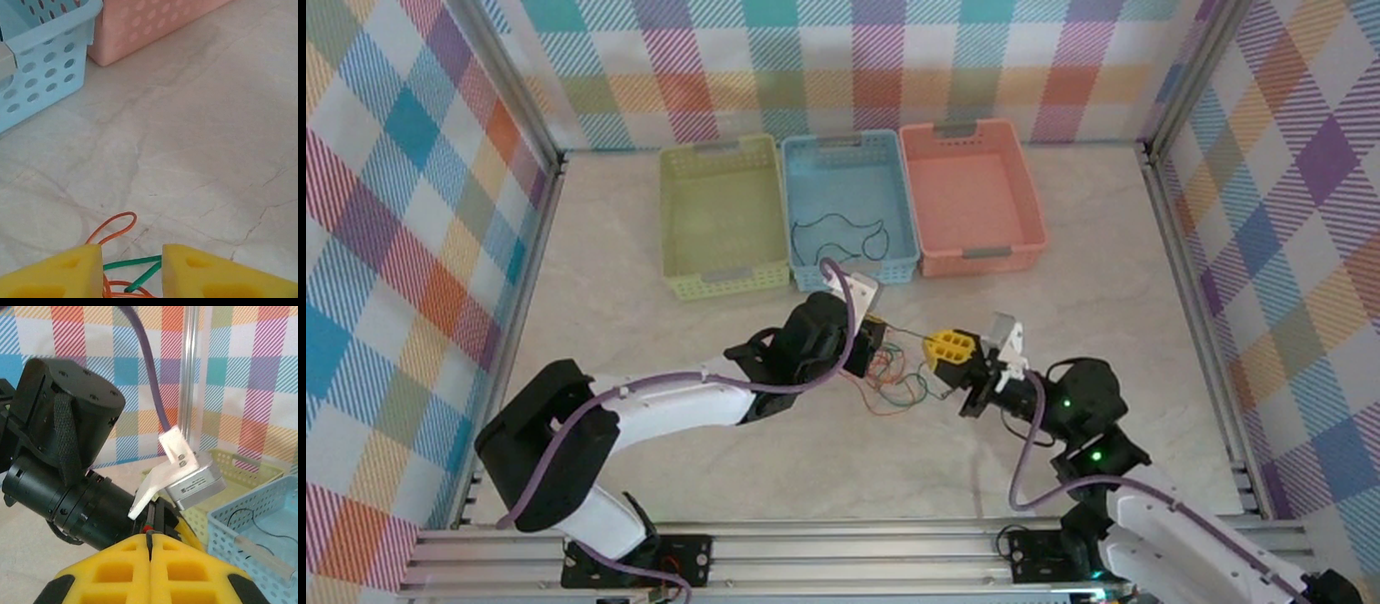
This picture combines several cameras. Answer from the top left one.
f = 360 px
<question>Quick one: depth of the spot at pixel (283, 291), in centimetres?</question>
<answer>6.9 cm</answer>
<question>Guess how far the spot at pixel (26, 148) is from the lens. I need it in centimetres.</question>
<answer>23.9 cm</answer>
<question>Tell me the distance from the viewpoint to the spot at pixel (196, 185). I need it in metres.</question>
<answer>0.245 m</answer>
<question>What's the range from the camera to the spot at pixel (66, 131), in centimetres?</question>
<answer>24.9 cm</answer>
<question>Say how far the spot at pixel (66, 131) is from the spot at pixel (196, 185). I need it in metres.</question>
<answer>0.097 m</answer>
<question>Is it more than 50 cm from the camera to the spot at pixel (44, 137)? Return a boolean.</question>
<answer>false</answer>
